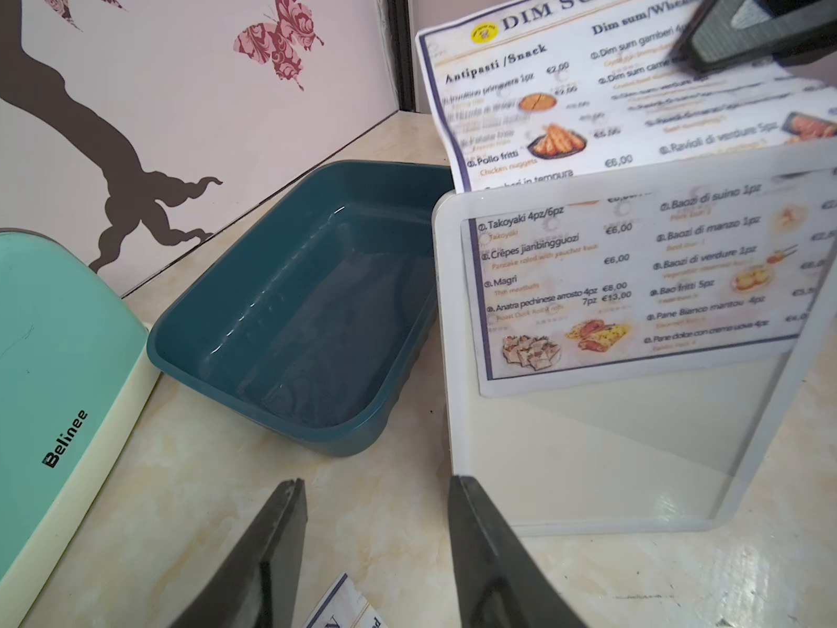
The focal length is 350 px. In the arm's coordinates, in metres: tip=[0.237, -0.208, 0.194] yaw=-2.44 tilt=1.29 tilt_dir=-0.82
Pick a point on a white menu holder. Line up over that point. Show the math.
White menu holder: pixel (638, 452)
Going straight down, the gripper lands at: (429, 612)
Offset right in the picture ~ 0.123 m
Offset up in the picture ~ 0.048 m
Picture right, in the arm's axes = (cos(yaw), sin(yaw)) = (cos(-2.44), sin(-2.44)) = (-0.764, -0.645)
Picture up, in the arm's axes = (-sin(yaw), cos(yaw)) = (0.645, -0.764)
Move = offset right * picture right + offset up * picture up = 0.123 * (-0.764, -0.645) + 0.048 * (0.645, -0.764) = (-0.063, -0.116) m
Goal = tip + move = (0.237, -0.208) + (-0.063, -0.116) = (0.174, -0.324) m
Length of the move = sqrt((-0.063)**2 + (-0.116)**2) = 0.132 m
Lined up before the move (within 0.02 m)? 0.132 >= 0.02, so no
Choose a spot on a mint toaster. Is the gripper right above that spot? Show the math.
Mint toaster: pixel (11, 373)
Going straight down, the gripper lands at: (429, 612)
Offset right in the picture ~ -0.276 m
Offset up in the picture ~ 0.117 m
Picture right, in the arm's axes = (cos(yaw), sin(yaw)) = (cos(-2.44), sin(-2.44)) = (-0.764, -0.645)
Picture up, in the arm's axes = (-sin(yaw), cos(yaw)) = (0.645, -0.764)
Move = offset right * picture right + offset up * picture up = -0.276 * (-0.764, -0.645) + 0.117 * (0.645, -0.764) = (0.286, 0.089) m
Goal = tip + move = (0.237, -0.208) + (0.286, 0.089) = (0.523, -0.119) m
Length of the move = sqrt(0.286**2 + 0.089**2) = 0.300 m
Lined up (within 0.02 m)? 0.300 >= 0.02, so no
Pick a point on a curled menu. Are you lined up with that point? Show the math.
Curled menu: pixel (659, 273)
Going straight down, the gripper lands at: (429, 612)
Offset right in the picture ~ 0.110 m
Offset up in the picture ~ 0.068 m
Picture right, in the arm's axes = (cos(yaw), sin(yaw)) = (cos(-2.44), sin(-2.44)) = (-0.764, -0.645)
Picture up, in the arm's axes = (-sin(yaw), cos(yaw)) = (0.645, -0.764)
Move = offset right * picture right + offset up * picture up = 0.110 * (-0.764, -0.645) + 0.068 * (0.645, -0.764) = (-0.040, -0.123) m
Goal = tip + move = (0.237, -0.208) + (-0.040, -0.123) = (0.197, -0.331) m
Length of the move = sqrt((-0.040)**2 + (-0.123)**2) = 0.129 m
Lined up (within 0.02 m)? 0.129 >= 0.02, so no
